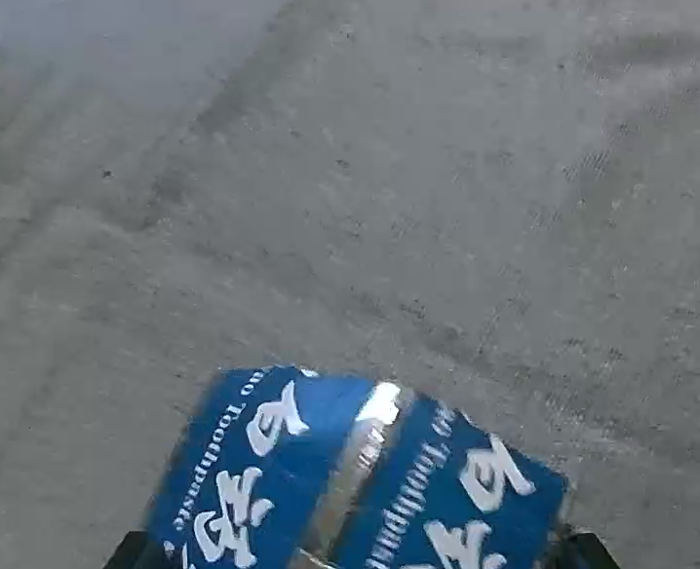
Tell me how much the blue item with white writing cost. I can't tell its price from the photo.
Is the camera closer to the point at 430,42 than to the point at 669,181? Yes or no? No
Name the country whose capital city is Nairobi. Kenya
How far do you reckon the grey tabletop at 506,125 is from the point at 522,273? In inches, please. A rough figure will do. About 2 inches
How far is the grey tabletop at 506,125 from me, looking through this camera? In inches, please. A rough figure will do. About 7 inches
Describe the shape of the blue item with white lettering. Roughly rectangular, with a slightly rounded top edge
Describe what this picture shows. A blue toothpaste package with white lettering and a shiny silver strip sits at the bottom of the view, between dark gripper tips, over a wrinkled grey surface.
